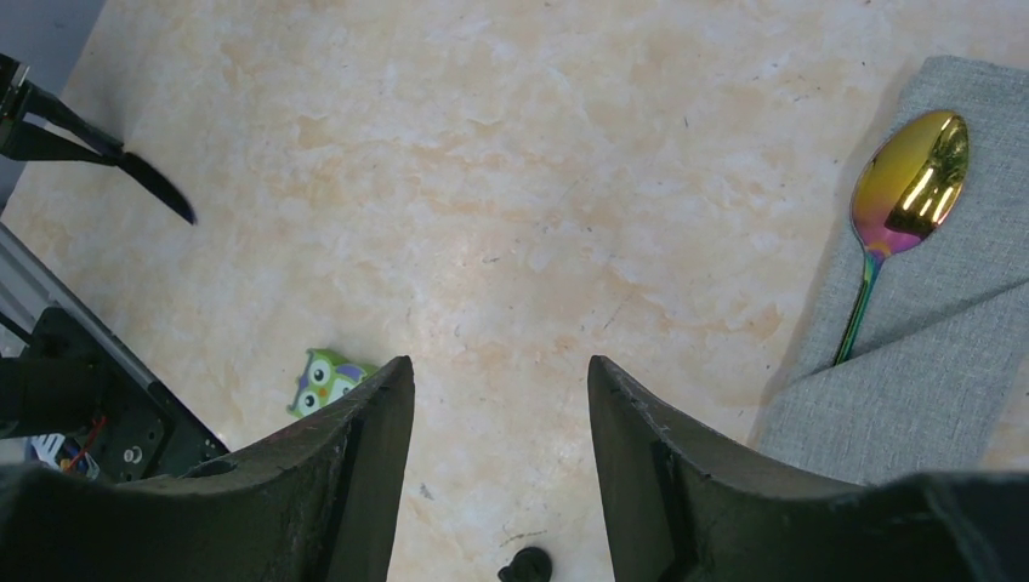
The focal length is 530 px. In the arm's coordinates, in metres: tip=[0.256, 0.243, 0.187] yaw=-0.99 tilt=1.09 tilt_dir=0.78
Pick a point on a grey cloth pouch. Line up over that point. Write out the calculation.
Grey cloth pouch: pixel (873, 418)
Spot straight below the gripper: (606, 381)
Error right in the picture ≈ 0.133 m
Error up in the picture ≈ -0.019 m
Picture right, in the arm's axes = (cos(yaw), sin(yaw)) = (cos(-0.99), sin(-0.99)) = (0.549, -0.836)
Picture up, in the arm's axes = (-sin(yaw), cos(yaw)) = (0.836, 0.549)
Move = error right · picture right + error up · picture up = 0.133 · (0.549, -0.836) + (-0.019) · (0.836, 0.549) = (0.057, -0.122) m
Target = tip + move = (0.256, 0.243) + (0.057, -0.122) = (0.313, 0.121) m
Distance to move = √(0.057² + (-0.122)²) = 0.135 m
Lined up before the move (within 0.02 m)? 0.135 ≥ 0.02, so no
